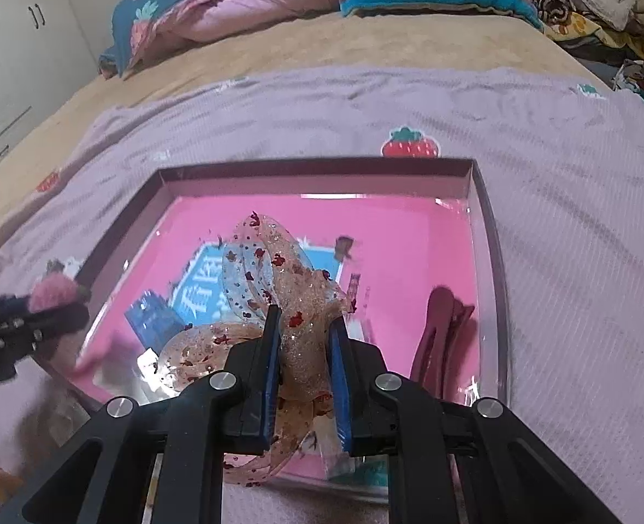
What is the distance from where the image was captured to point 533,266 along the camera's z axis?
0.199 m

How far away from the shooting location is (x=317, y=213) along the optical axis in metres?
0.276

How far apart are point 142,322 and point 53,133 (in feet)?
3.497

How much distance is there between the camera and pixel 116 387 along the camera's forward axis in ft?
0.650

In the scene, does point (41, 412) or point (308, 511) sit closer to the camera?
point (308, 511)

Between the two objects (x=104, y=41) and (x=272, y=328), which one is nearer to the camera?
(x=272, y=328)

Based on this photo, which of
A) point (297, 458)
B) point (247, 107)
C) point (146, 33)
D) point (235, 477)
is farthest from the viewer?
point (146, 33)

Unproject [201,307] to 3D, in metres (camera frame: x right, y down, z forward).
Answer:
(-0.087, 0.034, 0.232)

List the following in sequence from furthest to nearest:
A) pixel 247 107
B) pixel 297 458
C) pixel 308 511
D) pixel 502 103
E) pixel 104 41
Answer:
pixel 104 41 > pixel 247 107 > pixel 502 103 > pixel 297 458 > pixel 308 511

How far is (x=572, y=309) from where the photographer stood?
0.172 meters

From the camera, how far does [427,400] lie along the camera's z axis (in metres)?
0.072

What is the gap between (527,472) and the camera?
0.163 feet

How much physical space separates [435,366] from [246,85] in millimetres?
508

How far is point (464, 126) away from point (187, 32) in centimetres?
110.5

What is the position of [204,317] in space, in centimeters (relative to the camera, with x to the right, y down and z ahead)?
(-8.3, 4.0, 22.6)

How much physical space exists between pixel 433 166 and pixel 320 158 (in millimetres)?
93

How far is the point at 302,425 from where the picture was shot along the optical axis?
0.395 feet

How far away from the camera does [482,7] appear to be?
680 millimetres

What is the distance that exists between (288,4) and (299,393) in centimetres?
120.4

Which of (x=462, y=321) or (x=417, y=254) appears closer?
(x=462, y=321)

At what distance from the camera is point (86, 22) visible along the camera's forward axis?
1.647 meters

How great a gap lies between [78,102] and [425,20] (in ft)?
4.446

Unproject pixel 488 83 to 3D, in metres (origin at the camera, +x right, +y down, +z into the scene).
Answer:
(0.239, -0.244, 0.382)
